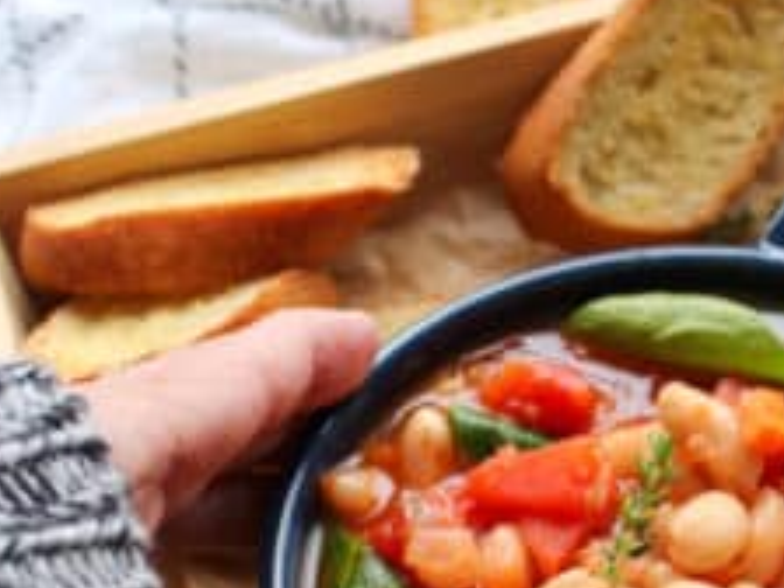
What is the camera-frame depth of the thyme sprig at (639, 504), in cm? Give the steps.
Edge pixels: (669, 434), (612, 580)
Real size parallel to the image plane ~ 2.7 cm
Size in pixels = sqrt((669 - 612)**2 + (580 - 434)**2) = 157 px
Focal length ~ 1790 px
Distance = focal length * real size / size in pixels = 1790 * 2.7 / 157 = 30.8 cm
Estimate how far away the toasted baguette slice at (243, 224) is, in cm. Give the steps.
Edge pixels: (17, 241), (419, 178)
Real size parallel to the image plane ~ 8.4 cm
Size in pixels = sqrt((419 - 17)**2 + (241 - 178)**2) = 407 px
Distance = focal length * real size / size in pixels = 1790 * 8.4 / 407 = 36.9 cm
